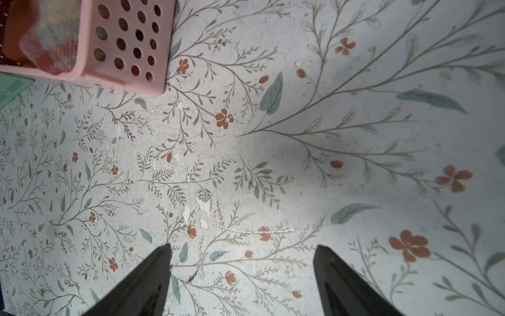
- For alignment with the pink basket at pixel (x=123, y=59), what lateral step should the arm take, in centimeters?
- left by 11.4cm
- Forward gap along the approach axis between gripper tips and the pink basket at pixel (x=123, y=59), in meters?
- 0.118m
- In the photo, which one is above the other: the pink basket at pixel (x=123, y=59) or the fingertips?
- the pink basket at pixel (x=123, y=59)
